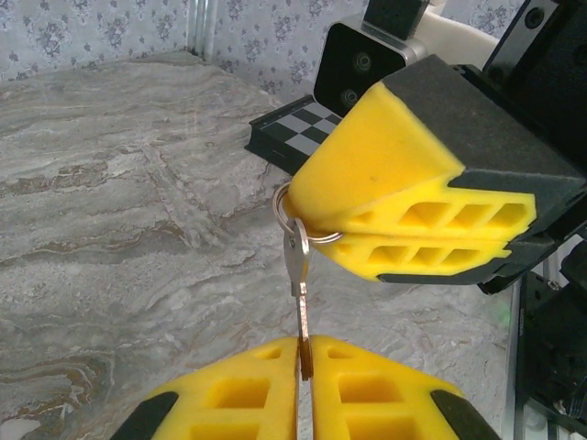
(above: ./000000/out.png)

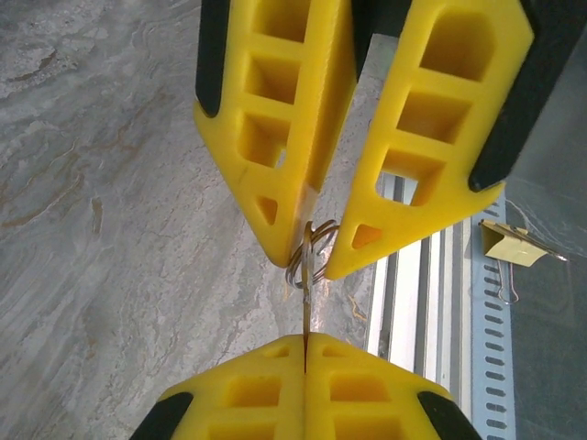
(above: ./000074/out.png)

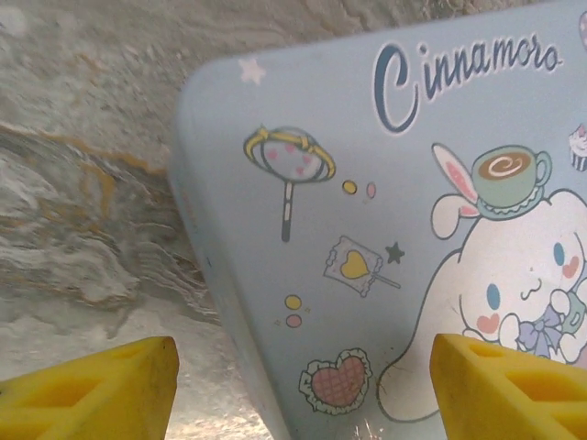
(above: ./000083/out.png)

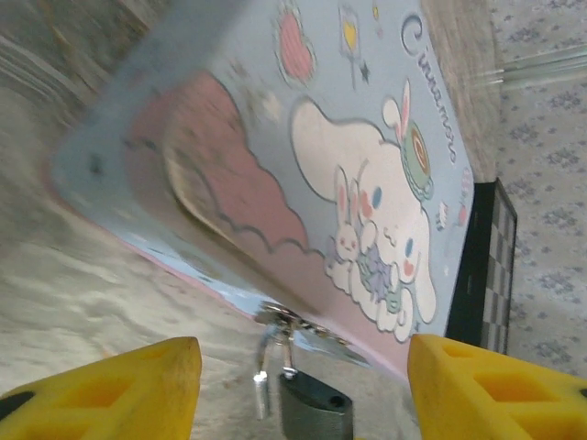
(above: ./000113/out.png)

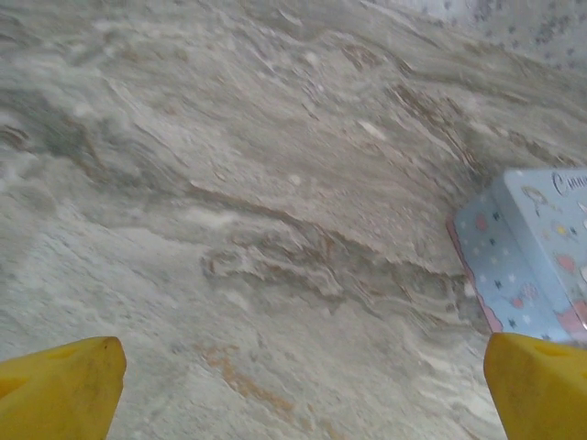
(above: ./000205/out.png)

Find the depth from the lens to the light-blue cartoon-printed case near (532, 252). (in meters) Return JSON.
{"value_m": 0.250}
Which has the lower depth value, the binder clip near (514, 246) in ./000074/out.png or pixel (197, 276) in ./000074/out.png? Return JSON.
{"value": "pixel (197, 276) in ./000074/out.png"}
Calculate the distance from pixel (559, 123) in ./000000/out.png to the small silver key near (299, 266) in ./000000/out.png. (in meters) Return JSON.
{"value_m": 0.087}
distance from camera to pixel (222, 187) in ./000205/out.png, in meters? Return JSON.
{"value_m": 0.283}
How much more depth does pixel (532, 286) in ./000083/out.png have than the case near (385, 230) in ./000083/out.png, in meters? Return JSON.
{"value_m": 0.023}
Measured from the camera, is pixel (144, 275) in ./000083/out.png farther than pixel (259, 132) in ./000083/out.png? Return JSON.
{"value": true}
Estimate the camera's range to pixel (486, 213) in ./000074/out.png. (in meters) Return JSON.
{"value_m": 0.330}
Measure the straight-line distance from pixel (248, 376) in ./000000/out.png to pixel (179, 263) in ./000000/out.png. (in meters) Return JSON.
{"value_m": 0.290}
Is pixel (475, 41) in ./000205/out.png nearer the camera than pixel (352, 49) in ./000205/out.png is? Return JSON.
{"value": false}
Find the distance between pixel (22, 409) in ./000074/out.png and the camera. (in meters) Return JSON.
{"value_m": 0.185}
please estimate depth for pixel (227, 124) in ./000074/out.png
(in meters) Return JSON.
{"value_m": 0.074}
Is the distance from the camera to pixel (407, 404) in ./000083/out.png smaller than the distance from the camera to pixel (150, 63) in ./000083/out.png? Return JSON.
{"value": true}
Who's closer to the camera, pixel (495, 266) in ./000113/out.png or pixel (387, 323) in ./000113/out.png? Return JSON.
{"value": "pixel (387, 323) in ./000113/out.png"}
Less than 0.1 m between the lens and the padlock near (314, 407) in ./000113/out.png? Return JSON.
{"value": false}
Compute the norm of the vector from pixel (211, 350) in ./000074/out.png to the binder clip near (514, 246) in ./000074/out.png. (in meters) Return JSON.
{"value_m": 0.256}
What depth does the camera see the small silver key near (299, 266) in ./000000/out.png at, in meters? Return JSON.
{"value_m": 0.089}
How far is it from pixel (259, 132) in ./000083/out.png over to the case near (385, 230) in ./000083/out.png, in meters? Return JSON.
{"value_m": 0.041}
